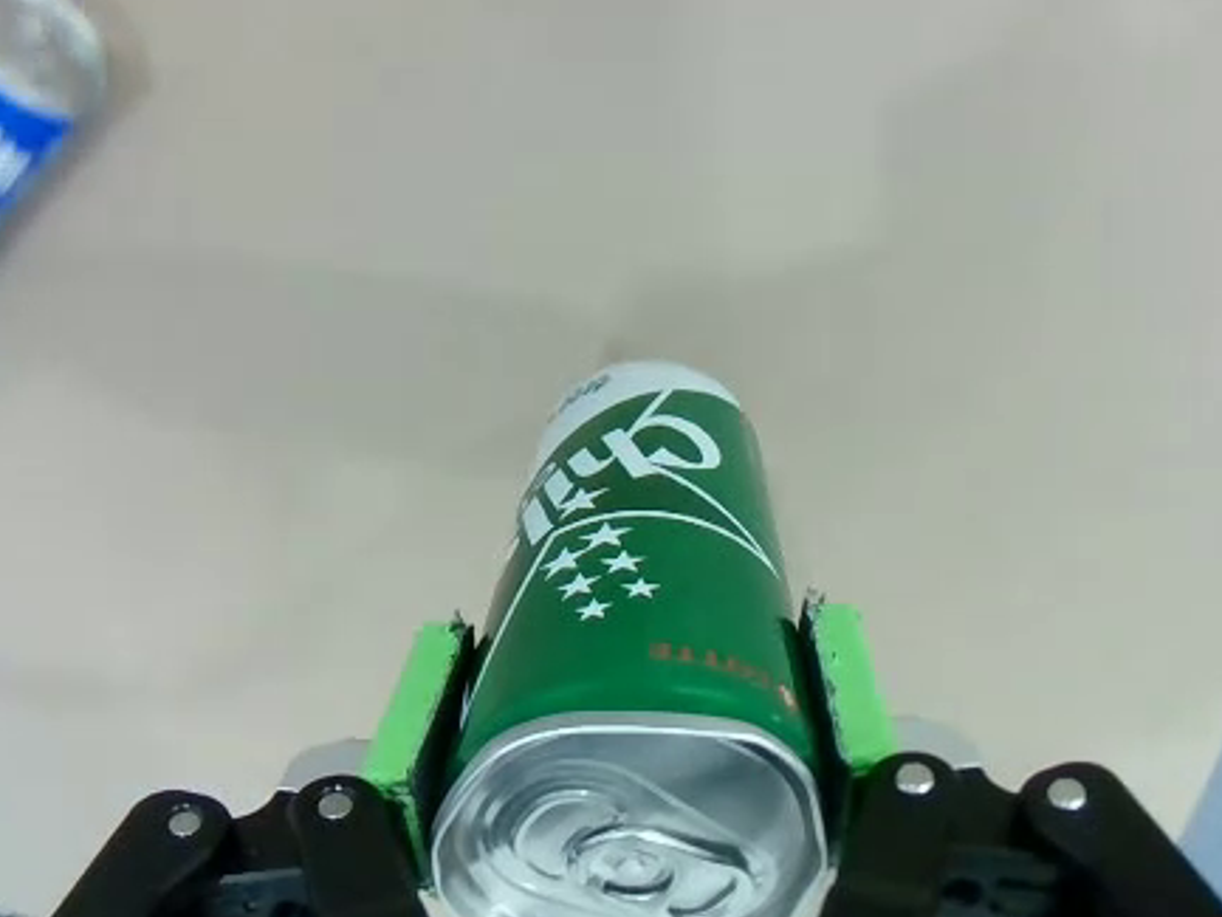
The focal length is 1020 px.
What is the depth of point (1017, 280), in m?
0.24
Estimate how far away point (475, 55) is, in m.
0.24
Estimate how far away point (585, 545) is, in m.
0.14
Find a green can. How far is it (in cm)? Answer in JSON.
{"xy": [633, 531], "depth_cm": 13.9}
